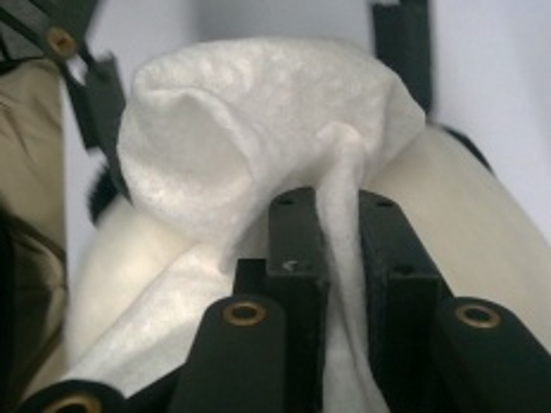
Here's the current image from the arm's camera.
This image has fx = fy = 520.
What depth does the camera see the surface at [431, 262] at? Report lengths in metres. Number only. 0.079
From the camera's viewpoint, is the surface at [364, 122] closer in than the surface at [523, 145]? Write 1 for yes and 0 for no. 1
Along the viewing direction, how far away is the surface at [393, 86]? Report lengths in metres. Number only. 0.126
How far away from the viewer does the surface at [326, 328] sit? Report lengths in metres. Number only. 0.083
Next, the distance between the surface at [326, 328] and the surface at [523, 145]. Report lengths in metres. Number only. 0.200
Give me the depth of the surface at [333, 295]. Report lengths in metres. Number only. 0.087
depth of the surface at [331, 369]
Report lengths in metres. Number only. 0.079
